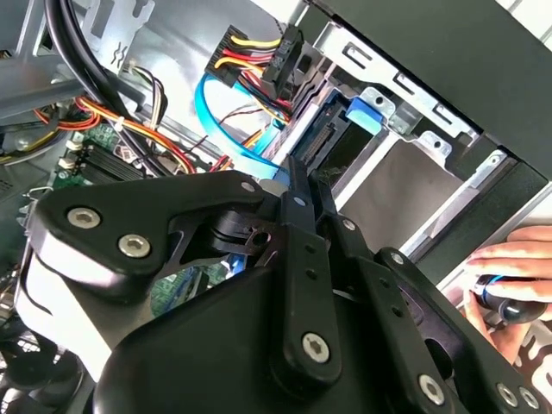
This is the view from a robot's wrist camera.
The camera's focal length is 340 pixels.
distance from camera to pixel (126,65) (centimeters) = 26.1
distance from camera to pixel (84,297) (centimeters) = 6.7
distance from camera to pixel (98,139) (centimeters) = 31.2
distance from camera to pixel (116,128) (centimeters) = 21.7
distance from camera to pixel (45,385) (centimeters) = 30.6
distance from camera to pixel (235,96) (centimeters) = 30.5
